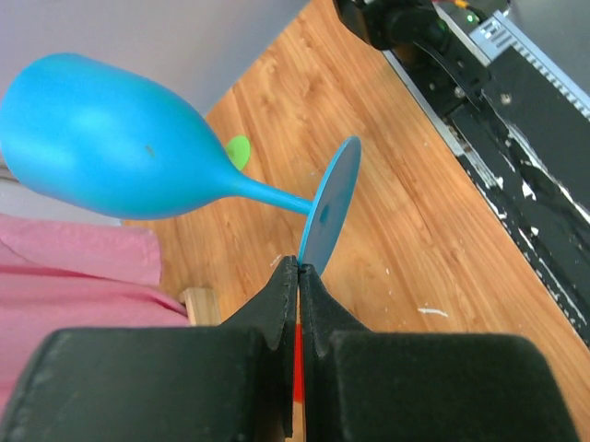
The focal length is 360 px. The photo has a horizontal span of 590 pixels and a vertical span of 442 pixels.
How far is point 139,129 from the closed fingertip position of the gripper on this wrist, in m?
0.095

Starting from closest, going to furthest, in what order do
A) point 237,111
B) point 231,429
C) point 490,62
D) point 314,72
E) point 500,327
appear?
1. point 231,429
2. point 500,327
3. point 490,62
4. point 314,72
5. point 237,111

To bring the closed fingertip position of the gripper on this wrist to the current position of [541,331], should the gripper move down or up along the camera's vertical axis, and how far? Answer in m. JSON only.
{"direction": "down", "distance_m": 0.084}

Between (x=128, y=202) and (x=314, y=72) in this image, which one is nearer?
(x=128, y=202)

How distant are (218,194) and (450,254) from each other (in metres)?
0.311

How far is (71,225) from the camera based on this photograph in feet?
1.457

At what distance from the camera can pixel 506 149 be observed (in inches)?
15.25

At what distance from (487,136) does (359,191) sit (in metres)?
0.166

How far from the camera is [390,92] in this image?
49.1 centimetres

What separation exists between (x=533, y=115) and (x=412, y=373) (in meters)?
0.435

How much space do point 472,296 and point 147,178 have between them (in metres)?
0.348

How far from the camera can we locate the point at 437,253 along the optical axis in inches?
16.27

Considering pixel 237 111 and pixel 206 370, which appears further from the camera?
pixel 237 111

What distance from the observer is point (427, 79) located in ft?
1.492

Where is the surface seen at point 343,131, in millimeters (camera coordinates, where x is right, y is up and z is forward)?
(63, 136, 528)

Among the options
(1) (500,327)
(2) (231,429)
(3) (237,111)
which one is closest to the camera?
(2) (231,429)

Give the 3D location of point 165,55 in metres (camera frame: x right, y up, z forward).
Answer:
(-0.257, 0.321, 0.679)

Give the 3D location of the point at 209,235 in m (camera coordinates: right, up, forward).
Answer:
(-0.170, -0.021, 0.675)

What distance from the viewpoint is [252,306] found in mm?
96

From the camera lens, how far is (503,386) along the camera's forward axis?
31 millimetres

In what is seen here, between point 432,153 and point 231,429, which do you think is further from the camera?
point 432,153

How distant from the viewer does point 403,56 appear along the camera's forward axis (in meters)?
0.443

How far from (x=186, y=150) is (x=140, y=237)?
369 millimetres

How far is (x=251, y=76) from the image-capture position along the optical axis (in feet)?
2.250

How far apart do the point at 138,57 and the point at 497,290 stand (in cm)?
69.7

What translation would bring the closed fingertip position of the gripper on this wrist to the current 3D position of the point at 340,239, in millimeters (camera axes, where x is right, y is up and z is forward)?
(56, -3, 347)

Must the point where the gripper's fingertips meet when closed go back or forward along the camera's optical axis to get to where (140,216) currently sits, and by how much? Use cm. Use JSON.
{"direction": "forward", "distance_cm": 3.5}
